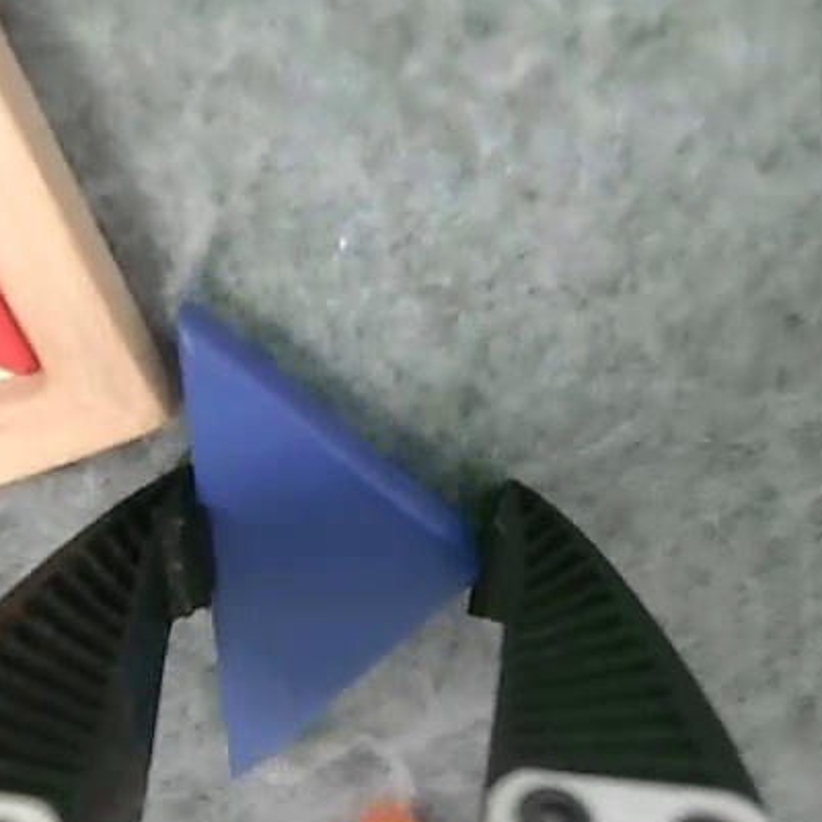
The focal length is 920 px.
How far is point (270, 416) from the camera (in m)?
0.104
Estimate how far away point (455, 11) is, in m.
0.096
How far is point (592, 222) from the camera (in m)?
0.106
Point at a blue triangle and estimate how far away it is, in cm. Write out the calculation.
Pixel: (338, 553)
Endpoints: (214, 539), (452, 511)
Size in the image = sqrt((452 - 214)^2 + (539 - 511)^2) = 240 px
Real size: about 2.9 cm
Distance = focal length * real size / size in the image = 920 * 2.9 / 240 = 11.1 cm
